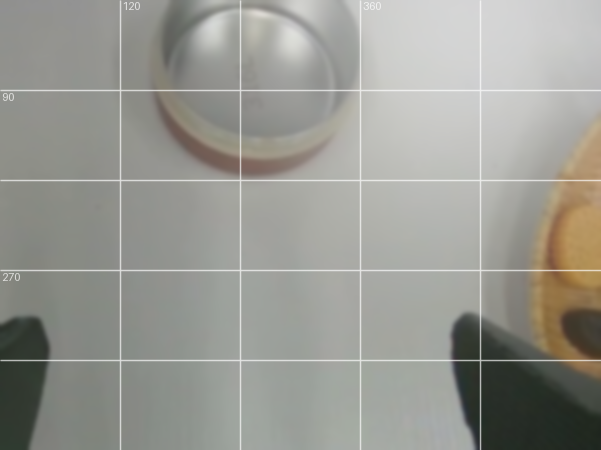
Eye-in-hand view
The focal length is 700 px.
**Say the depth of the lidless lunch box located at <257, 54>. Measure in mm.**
Around 414 mm.

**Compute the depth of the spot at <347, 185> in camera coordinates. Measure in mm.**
Around 414 mm.

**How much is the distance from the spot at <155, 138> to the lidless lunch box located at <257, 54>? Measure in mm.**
Around 78 mm.

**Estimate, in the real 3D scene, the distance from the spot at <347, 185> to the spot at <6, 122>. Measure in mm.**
Around 199 mm.

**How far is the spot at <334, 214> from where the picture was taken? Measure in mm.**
Around 408 mm.

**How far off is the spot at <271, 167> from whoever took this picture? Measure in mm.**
Around 397 mm.

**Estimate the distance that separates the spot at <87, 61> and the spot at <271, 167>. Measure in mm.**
Around 127 mm.

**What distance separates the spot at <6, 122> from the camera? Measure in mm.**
Around 387 mm.

